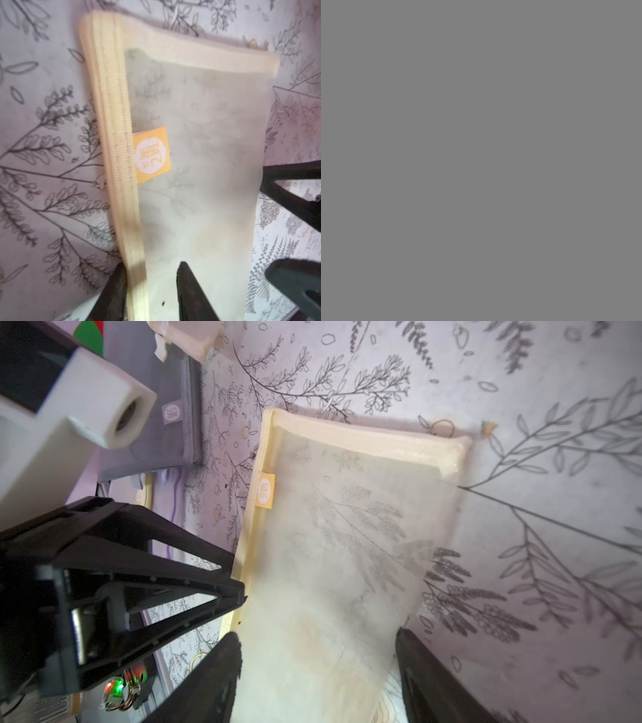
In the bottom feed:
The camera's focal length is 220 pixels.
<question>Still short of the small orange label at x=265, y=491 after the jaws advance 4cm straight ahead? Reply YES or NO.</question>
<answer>YES.</answer>
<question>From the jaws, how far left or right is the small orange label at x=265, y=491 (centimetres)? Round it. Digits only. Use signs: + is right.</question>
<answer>-4</answer>
